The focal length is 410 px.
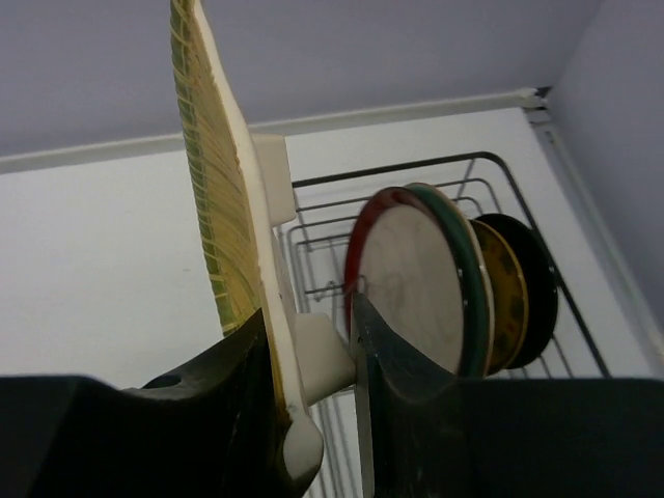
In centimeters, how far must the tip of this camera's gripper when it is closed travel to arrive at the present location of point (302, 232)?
36.5

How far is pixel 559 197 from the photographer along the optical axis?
1.759 feet

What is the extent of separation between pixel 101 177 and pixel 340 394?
0.422m

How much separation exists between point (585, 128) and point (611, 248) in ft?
0.570

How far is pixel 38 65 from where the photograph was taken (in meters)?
0.457

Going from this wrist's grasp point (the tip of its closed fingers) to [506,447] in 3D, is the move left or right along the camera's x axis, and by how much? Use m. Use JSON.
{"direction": "right", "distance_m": 0.018}

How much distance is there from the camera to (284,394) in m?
0.098

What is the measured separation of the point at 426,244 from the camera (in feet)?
1.111

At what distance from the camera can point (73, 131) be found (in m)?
0.545

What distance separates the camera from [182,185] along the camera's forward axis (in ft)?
1.774

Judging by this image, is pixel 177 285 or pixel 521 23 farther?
pixel 521 23

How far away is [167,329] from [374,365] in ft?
1.382

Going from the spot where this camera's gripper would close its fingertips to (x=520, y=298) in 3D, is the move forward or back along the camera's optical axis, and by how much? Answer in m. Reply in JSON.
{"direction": "forward", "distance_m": 0.183}

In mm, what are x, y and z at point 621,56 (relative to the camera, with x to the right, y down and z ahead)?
(351, -239, 494)

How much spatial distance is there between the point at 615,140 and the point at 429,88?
25.4cm

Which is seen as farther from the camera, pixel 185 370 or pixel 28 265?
pixel 28 265

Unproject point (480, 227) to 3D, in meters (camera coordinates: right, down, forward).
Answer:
(0.132, -0.022, 0.369)

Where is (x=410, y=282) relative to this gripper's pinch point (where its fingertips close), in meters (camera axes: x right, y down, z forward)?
(0.073, 0.008, 0.217)

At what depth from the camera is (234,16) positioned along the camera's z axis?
1.469 ft

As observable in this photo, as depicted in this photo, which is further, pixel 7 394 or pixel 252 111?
pixel 252 111

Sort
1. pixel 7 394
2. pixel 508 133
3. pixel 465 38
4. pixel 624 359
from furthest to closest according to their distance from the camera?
pixel 508 133 > pixel 465 38 > pixel 624 359 > pixel 7 394

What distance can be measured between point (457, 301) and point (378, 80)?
0.381 meters

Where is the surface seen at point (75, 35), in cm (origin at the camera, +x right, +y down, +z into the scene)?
(-27.8, -23.2, 43.5)

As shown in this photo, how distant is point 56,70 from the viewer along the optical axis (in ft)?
1.526

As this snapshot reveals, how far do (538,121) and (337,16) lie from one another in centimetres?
34.4

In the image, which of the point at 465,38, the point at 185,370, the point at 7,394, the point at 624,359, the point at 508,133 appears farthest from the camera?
the point at 508,133

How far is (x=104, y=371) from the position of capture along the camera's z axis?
43.3 centimetres
